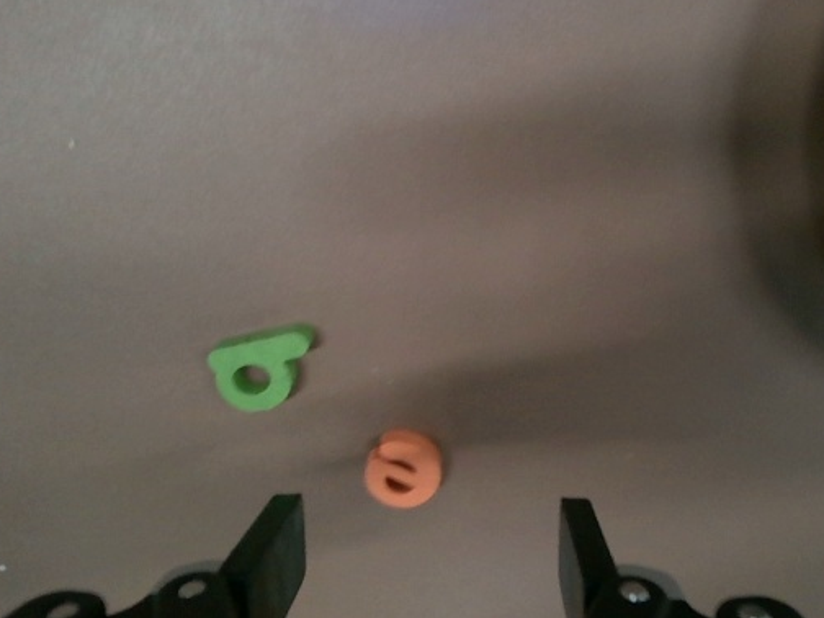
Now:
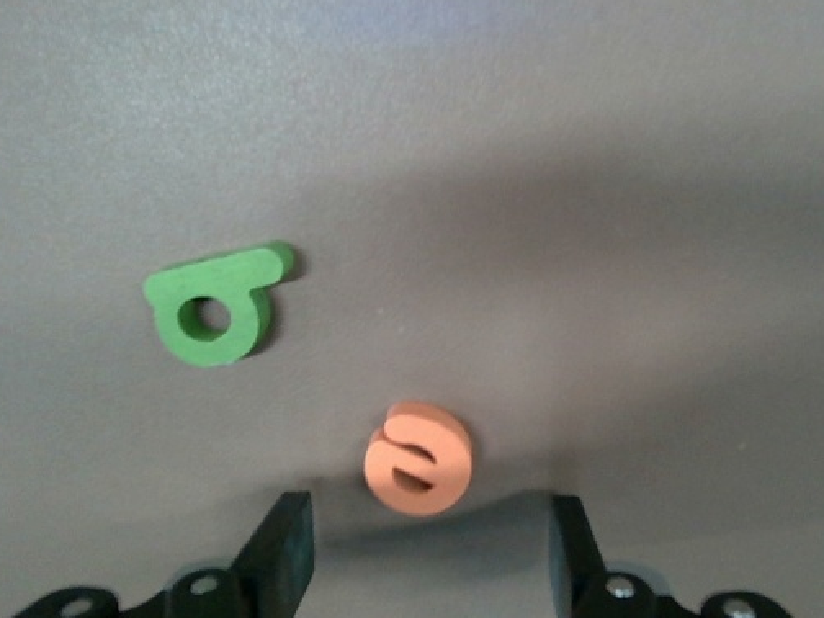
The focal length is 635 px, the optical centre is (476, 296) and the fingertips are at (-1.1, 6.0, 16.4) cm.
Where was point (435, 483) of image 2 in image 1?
[415, 485]
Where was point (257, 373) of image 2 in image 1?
[288, 414]
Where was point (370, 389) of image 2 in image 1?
[368, 422]
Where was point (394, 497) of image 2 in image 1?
[386, 497]
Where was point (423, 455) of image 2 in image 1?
[406, 467]
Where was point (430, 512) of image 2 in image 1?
[411, 506]
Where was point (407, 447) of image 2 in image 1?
[395, 462]
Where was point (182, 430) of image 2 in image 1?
[233, 454]
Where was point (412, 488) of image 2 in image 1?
[398, 490]
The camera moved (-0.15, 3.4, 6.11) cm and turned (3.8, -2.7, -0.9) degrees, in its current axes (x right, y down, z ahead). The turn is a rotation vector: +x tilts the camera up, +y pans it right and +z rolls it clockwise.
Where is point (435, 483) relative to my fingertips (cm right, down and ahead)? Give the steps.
Same point in image 1: (415, 485)
Lens distortion: small
With the camera's turn undone = (415, 485) rotated by (-3.8, 2.7, 0.9) degrees = (441, 530)
Disparity in y = 530 - 483 = 47 px
Pixels from centre = 530 - 296 = 234 px
Depth = (focal length × move down - pixels from centre × move ahead) / disparity = (635 × 3.4 - 234 × 6.11) / 47 = (2159 - 1429.74) / 47 = 729.26 / 47 = 15.5 cm
Right of the camera = (x - centre x) × depth / focal length = (435 - 476) × 15.5 / 635 = -1.0 cm
Down from the camera = (y - centre y) × depth / focal length = (483 - 296) × 15.5 / 635 = 4.6 cm
Offset = (right, down, depth) - fingertips = (-1.0, 4.6, 15.5) - (-1.1, 6.0, 16.4) = (0.1, -1.4, -0.9) cm
Would the fingertips close on that exact spot? maybe
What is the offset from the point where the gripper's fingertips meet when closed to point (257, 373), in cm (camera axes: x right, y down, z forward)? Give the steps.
Same point in image 1: (288, 414)
Lens distortion: small
With the camera's turn undone = (288, 414) rotated by (-3.8, 2.7, 0.9) degrees = (316, 454)
Disparity in y = 454 - 373 = 81 px
Pixels from centre = 454 - 296 = 158 px
Depth = (focal length × move down - pixels from centre × move ahead) / disparity = (635 × 3.4 - 158 × 6.11) / 81 = (2159 - 965.38) / 81 = 1193.62 / 81 = 14.7 cm
Right of the camera = (x - centre x) × depth / focal length = (257 - 476) × 14.7 / 635 = -5.1 cm
Down from the camera = (y - centre y) × depth / focal length = (373 - 296) × 14.7 / 635 = 1.8 cm
Offset = (right, down, depth) - fingertips = (-5.1, 1.8, 14.7) - (-1.1, 6.0, 16.4) = (-4.0, -4.2, -1.7) cm
Would the fingertips close on that exact spot? no
